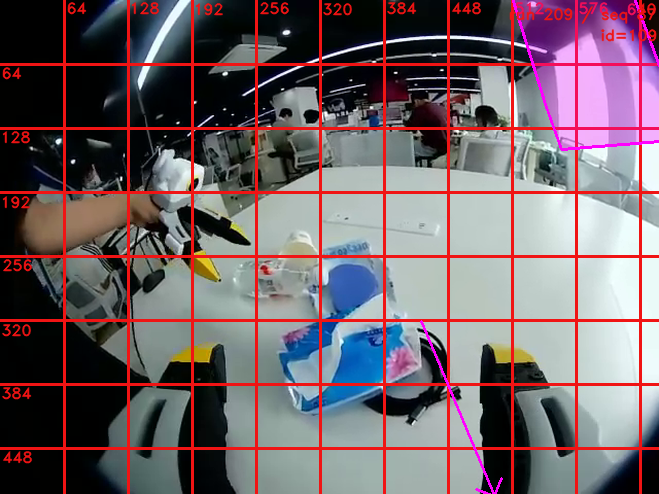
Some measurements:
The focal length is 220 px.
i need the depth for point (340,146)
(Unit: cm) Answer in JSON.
{"value_cm": 133.7}
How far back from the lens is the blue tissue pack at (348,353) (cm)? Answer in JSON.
{"value_cm": 20.8}
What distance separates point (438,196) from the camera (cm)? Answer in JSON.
{"value_cm": 65.0}
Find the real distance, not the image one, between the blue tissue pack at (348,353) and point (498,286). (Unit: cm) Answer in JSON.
{"value_cm": 27.3}
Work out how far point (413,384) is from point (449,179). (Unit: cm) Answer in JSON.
{"value_cm": 81.0}
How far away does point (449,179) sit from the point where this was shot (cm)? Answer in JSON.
{"value_cm": 79.7}
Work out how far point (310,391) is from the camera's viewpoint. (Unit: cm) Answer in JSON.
{"value_cm": 16.1}
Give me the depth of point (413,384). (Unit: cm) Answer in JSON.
{"value_cm": 20.8}
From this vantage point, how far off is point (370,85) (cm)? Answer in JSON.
{"value_cm": 273.9}
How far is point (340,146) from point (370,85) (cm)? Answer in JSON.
{"value_cm": 242.0}
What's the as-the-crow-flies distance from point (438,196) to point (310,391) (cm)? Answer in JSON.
{"value_cm": 65.6}
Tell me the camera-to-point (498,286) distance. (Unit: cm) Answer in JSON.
{"value_cm": 30.3}
